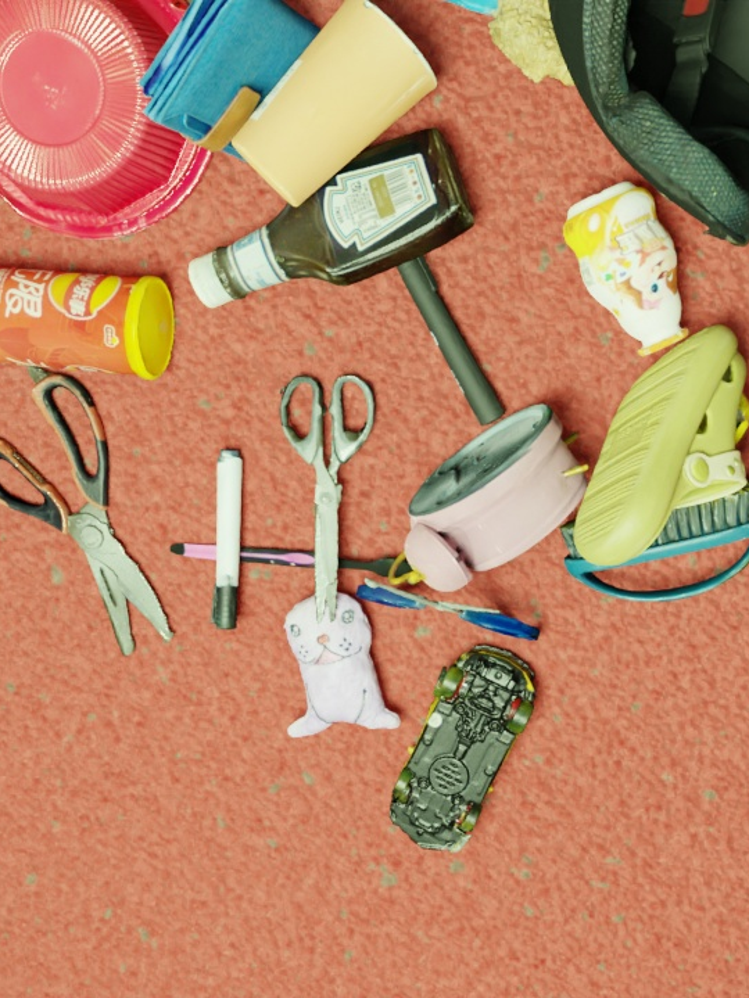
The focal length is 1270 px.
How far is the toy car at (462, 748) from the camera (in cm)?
91.9
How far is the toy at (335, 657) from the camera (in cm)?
92.1
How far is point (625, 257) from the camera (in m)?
0.802
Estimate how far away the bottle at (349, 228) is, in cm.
86.1
